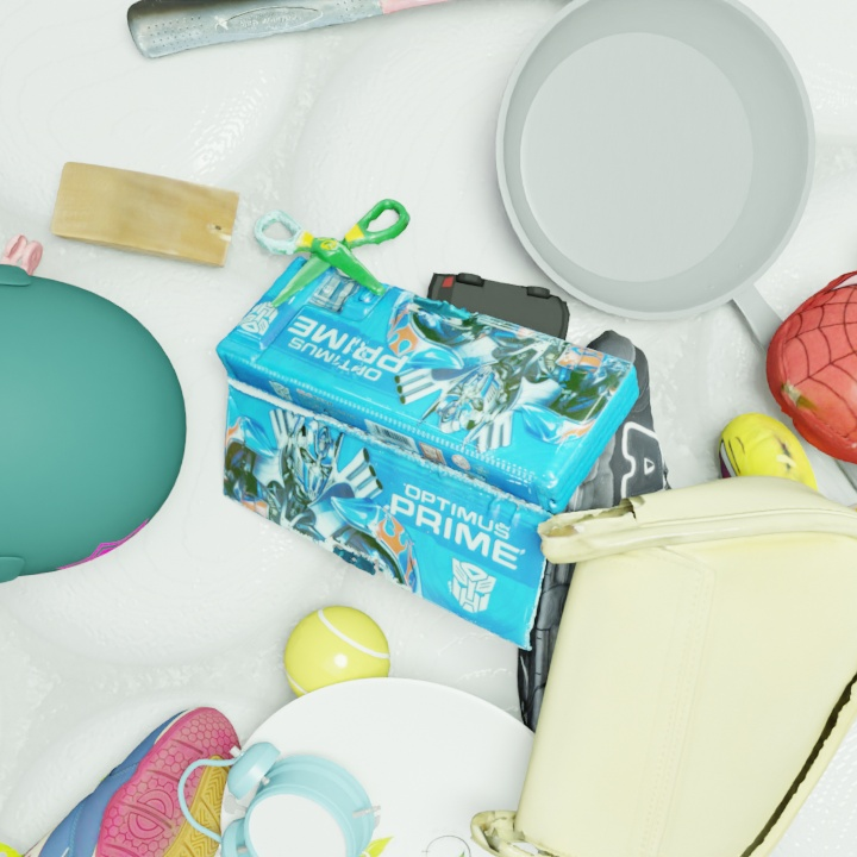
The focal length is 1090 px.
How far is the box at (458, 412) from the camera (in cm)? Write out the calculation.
Endpoints: (219, 343), (571, 500)
Real size ≈ 22.1 cm
Size in the image = √((571 - 219)² + (500 - 343)²) = 385 px
Distance from the camera = focal length × real size / size in the image = 1090 × 22.1 / 385 = 62.6 cm
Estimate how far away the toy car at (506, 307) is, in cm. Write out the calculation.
Endpoints: (431, 277), (569, 318)
Real size ≈ 9.1 cm
Size in the image = √((569 - 431)² + (318 - 277)²) = 144 px
Distance from the camera = focal length × real size / size in the image = 1090 × 9.1 / 144 = 68.9 cm
